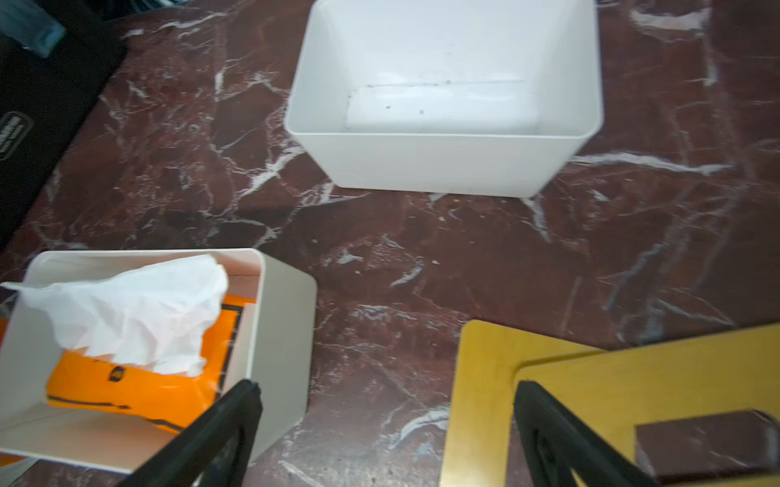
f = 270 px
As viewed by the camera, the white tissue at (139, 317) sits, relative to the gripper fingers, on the left.
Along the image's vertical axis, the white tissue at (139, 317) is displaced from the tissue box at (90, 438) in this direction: up.
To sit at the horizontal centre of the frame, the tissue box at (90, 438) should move right.
